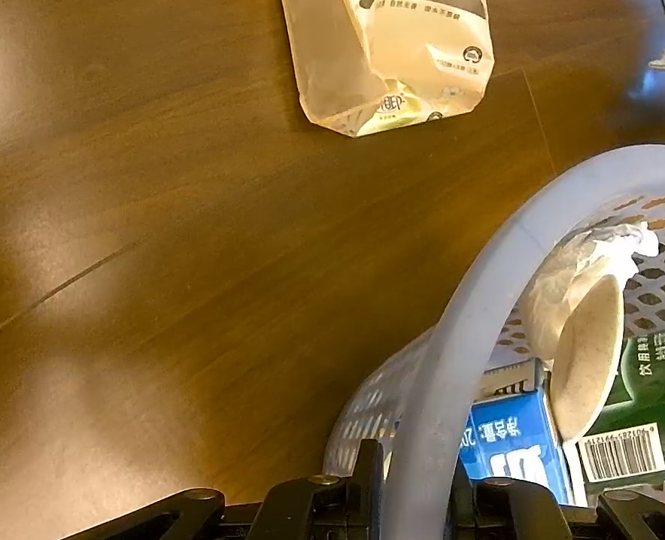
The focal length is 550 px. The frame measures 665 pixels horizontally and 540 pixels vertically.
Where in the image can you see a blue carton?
[514, 447]

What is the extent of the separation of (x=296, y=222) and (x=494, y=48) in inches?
8.29

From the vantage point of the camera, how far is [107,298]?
23.0 centimetres

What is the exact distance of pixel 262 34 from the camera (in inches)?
10.67

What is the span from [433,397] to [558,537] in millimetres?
37

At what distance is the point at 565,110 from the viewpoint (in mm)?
426

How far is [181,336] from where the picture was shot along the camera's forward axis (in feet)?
0.817

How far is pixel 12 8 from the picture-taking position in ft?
0.657

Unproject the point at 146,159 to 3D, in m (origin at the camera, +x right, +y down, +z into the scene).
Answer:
(-0.083, -0.050, 0.240)

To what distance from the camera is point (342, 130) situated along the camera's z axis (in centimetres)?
28.9

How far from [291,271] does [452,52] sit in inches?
5.84

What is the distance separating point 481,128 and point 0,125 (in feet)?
0.952

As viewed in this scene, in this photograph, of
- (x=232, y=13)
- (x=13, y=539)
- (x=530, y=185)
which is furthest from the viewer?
(x=530, y=185)

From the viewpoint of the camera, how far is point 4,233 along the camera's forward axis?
0.670 feet

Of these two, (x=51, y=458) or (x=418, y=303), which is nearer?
(x=51, y=458)

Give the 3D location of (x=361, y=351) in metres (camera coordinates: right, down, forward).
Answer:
(0.016, 0.044, 0.306)

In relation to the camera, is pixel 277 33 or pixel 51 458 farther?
pixel 277 33

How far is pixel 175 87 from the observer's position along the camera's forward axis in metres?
0.246

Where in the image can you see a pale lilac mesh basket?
[461,328]
